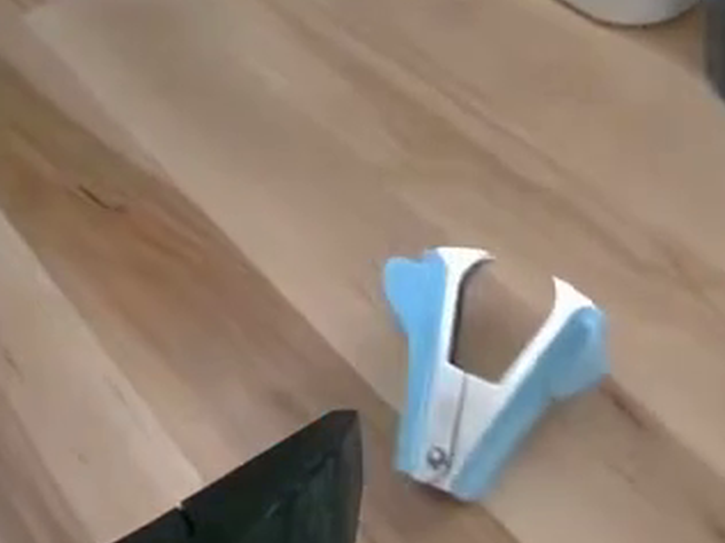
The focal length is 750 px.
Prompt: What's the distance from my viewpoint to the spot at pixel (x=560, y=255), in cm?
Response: 20.1 cm

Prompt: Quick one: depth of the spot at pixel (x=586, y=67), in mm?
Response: 237 mm

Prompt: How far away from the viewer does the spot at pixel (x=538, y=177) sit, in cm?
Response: 21.7 cm

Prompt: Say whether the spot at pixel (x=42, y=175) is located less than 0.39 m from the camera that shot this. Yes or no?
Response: yes

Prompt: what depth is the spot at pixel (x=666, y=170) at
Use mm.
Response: 208 mm

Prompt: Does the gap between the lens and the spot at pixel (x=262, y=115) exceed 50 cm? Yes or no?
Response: no

